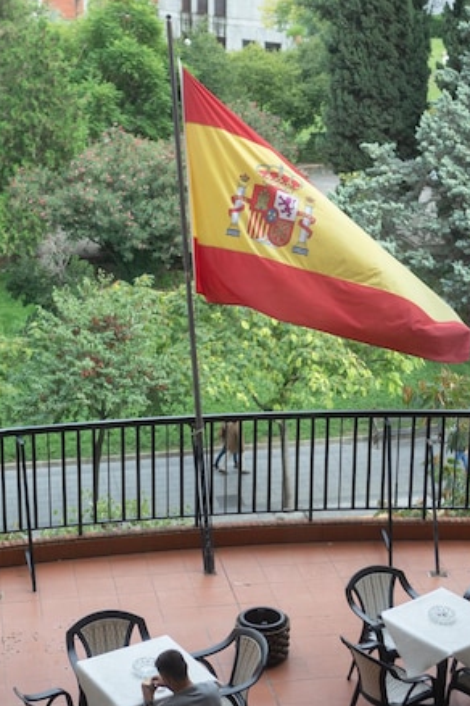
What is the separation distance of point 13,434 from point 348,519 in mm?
2951

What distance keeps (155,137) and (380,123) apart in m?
8.17

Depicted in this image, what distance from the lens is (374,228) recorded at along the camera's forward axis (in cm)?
3007

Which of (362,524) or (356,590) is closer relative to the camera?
(356,590)

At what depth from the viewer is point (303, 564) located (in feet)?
31.8

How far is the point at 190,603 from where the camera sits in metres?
9.05

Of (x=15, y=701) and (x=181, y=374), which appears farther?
(x=181, y=374)

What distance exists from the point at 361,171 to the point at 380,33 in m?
3.69

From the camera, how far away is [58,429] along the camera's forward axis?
9.55 metres

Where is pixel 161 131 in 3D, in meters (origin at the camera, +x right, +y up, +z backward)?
(-2.32, 7.00, -37.35)

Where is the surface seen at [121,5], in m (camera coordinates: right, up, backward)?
(-3.69, 11.28, -38.58)

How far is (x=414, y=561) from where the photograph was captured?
32.3 feet

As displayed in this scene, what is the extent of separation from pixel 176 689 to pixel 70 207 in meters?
24.3

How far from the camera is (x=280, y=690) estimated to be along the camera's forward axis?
310 inches

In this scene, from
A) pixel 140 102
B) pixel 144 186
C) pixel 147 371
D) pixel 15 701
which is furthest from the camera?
pixel 140 102

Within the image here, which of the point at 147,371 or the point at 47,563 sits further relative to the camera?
the point at 147,371

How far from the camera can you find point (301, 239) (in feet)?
26.4

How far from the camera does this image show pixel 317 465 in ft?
83.1

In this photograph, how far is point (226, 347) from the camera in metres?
21.4

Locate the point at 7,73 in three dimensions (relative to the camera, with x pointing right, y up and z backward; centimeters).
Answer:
(-642, 787, -3335)

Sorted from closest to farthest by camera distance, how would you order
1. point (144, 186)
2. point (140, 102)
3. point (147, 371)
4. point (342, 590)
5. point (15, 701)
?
point (15, 701), point (342, 590), point (147, 371), point (144, 186), point (140, 102)

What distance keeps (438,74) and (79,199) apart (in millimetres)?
9901

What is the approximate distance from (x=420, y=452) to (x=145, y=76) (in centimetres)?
1791
